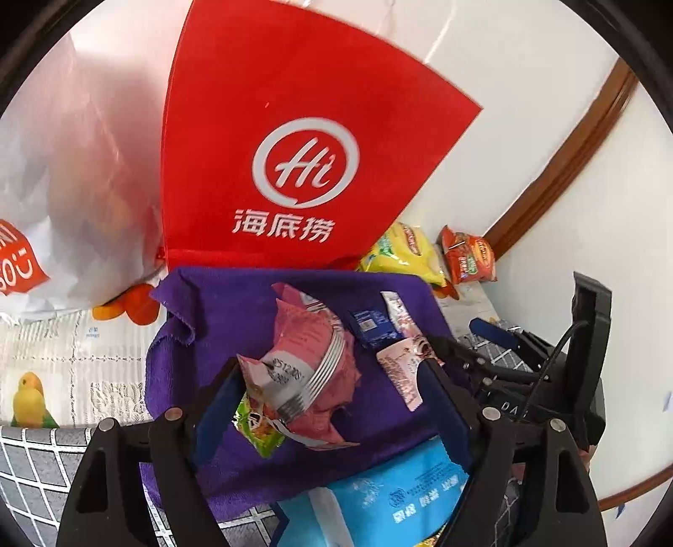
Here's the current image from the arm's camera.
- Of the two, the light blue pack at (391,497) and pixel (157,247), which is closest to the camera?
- The light blue pack at (391,497) is nearer the lens.
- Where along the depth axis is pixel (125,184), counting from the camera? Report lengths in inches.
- Roughly 6.2 in from the viewpoint.
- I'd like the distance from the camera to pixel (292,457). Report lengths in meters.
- It's about 0.187 m away.
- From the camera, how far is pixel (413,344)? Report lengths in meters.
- 0.297 m, roughly.
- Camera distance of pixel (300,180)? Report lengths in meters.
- It's 0.193 m away.
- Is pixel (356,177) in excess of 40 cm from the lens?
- nope
